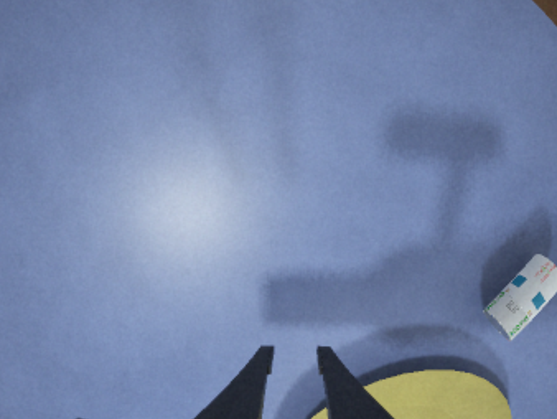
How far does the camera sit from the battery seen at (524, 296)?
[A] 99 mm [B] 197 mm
[B] 197 mm
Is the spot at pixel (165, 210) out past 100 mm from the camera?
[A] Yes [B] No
[A] Yes
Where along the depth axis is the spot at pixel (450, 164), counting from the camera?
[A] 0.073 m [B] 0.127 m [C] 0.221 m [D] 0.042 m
[C] 0.221 m
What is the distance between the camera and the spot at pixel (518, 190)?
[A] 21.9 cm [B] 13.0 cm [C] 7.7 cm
[A] 21.9 cm
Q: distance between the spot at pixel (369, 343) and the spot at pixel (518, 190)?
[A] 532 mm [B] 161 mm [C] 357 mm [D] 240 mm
[B] 161 mm
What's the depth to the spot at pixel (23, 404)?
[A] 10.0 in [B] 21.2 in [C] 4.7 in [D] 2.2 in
[A] 10.0 in
